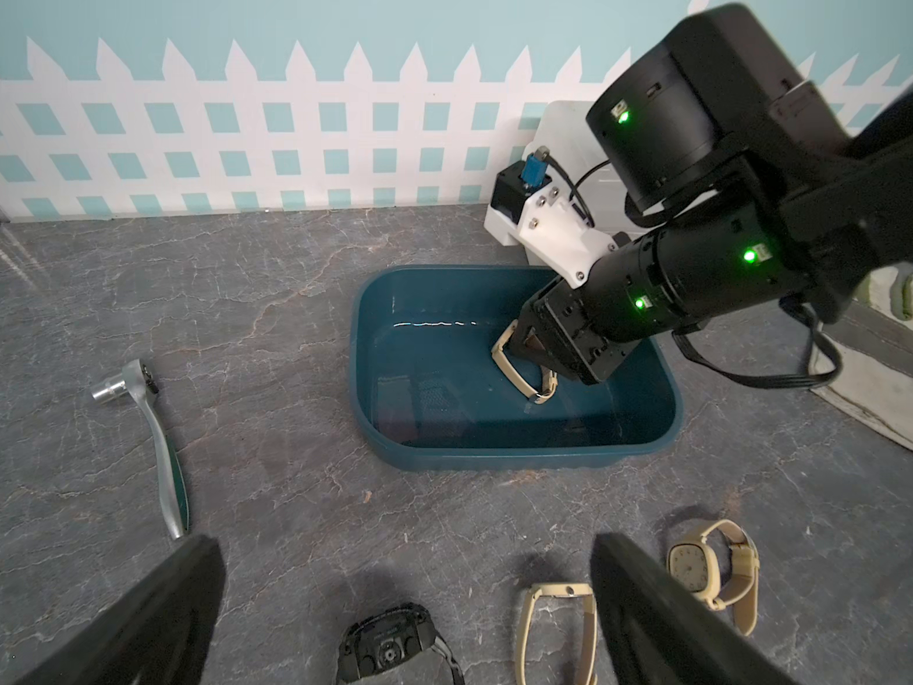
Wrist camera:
Is a leftward move in the image the correct choice for getting from the black watch at [382, 641] to the tan watch at [692, 561]?
[1] no
[2] yes
1
In a swap of the black watch at [382, 641] and the tan watch at [692, 561], is the tan watch at [692, 561]'s trip across the image toward the left or right?
[1] right
[2] left
2
